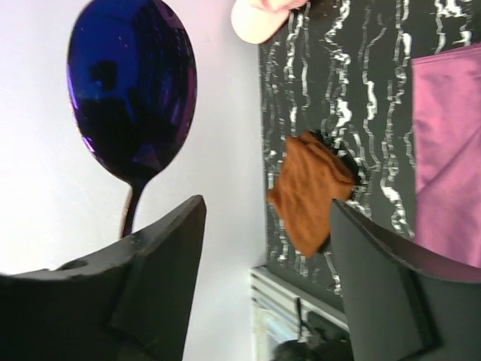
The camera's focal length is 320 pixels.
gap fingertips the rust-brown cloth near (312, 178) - 379 millimeters
